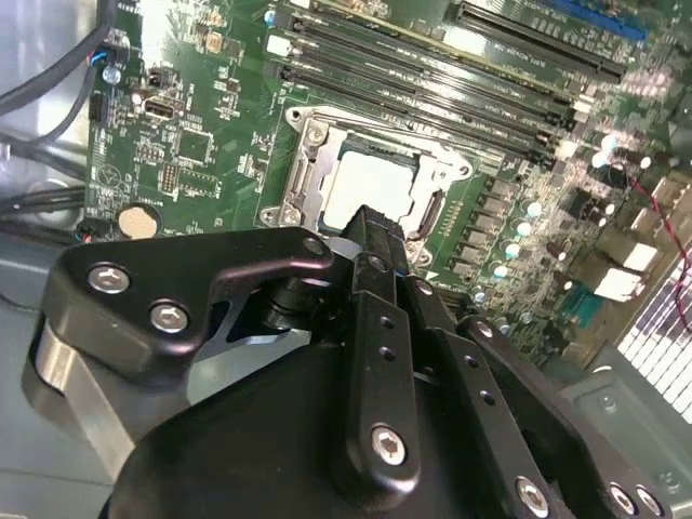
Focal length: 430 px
What is the direct line distance between the surface at 285,216 and the socket seen at 308,177?
That's roughly 1.0 inches.

If I'm looking through this camera, how far away is the socket seen at 308,177?
Maybe 8.9 inches.

Does the gap between the lens and the surface at 474,382 exceed 2 inches? (yes/no)
yes

does the surface at 506,436 sit closer to the lens than the surface at 590,205 does
(yes/no)
yes

Can you tell me whether the surface at 158,384 or the surface at 285,216 is closer to the camera?
The surface at 158,384.

How far does the camera sit from the surface at 151,306?
Depth: 2.8 inches.

